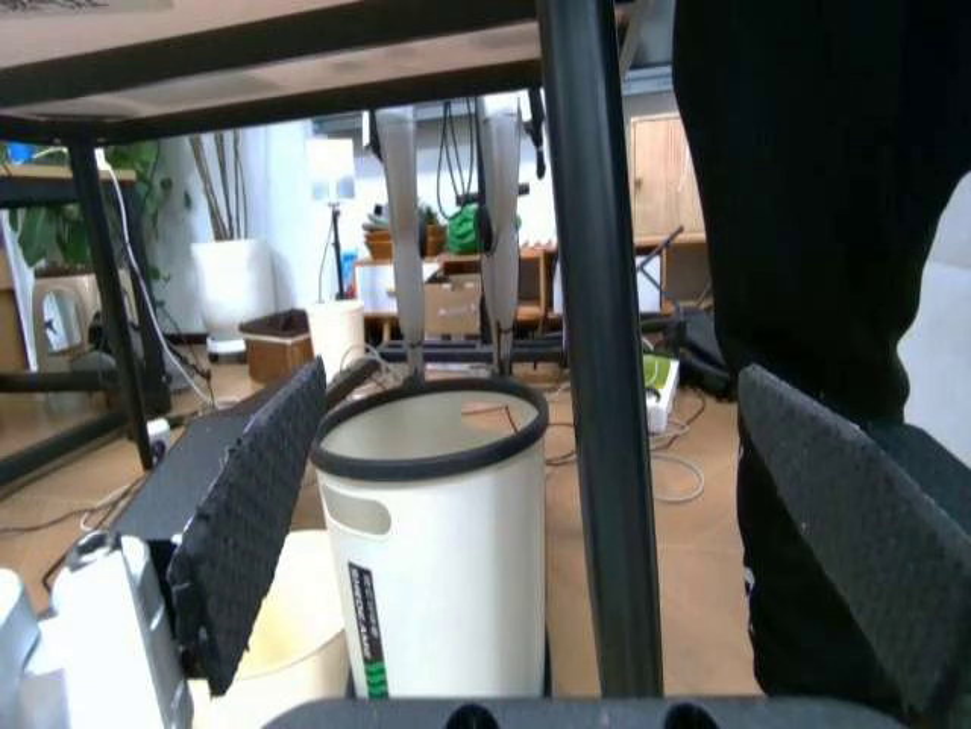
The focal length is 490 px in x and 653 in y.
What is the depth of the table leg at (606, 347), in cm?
31.2
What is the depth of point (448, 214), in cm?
263.5
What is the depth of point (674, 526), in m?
1.101
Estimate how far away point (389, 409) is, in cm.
55.6
